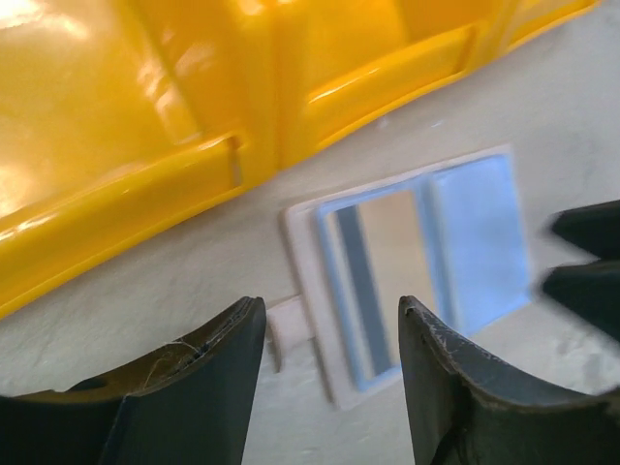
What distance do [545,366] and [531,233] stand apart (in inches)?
3.83

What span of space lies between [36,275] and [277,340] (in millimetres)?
100

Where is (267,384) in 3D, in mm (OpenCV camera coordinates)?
(-19, 69, 192)

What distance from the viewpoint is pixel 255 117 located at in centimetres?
13.0

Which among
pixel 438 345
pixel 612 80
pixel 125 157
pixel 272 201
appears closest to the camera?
pixel 438 345

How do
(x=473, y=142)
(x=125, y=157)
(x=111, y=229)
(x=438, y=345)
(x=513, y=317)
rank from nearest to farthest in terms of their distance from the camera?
(x=438, y=345) → (x=111, y=229) → (x=125, y=157) → (x=473, y=142) → (x=513, y=317)

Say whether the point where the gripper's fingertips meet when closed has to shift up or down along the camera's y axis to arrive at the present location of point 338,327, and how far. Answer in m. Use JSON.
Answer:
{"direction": "down", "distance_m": 0.021}

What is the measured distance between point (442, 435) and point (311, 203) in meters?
0.134

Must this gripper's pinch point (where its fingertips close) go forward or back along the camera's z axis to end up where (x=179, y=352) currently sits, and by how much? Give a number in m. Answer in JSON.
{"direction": "back", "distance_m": 0.055}

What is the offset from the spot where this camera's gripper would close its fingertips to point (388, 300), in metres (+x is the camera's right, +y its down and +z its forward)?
(0.035, 0.010, 0.071)

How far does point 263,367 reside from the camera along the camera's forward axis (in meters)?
0.191

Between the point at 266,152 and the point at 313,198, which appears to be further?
the point at 313,198

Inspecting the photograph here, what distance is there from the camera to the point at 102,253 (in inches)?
5.30

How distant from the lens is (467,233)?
24.1 centimetres

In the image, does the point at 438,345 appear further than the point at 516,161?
No

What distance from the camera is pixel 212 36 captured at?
0.120 meters

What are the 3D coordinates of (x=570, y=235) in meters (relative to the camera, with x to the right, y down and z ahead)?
(0.107, 0.001, 0.161)

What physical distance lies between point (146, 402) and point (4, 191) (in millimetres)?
123

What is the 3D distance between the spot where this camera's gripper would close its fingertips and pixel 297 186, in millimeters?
69

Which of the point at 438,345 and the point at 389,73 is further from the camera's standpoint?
the point at 389,73

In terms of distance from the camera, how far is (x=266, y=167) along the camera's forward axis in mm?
151

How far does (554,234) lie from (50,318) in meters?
0.197

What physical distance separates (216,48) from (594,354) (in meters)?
0.342

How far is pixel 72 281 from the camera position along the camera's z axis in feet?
0.526

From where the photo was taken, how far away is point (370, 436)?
0.217 meters

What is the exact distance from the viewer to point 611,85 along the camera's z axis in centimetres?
30.3

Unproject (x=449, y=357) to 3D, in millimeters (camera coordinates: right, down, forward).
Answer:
(30, 27, 86)
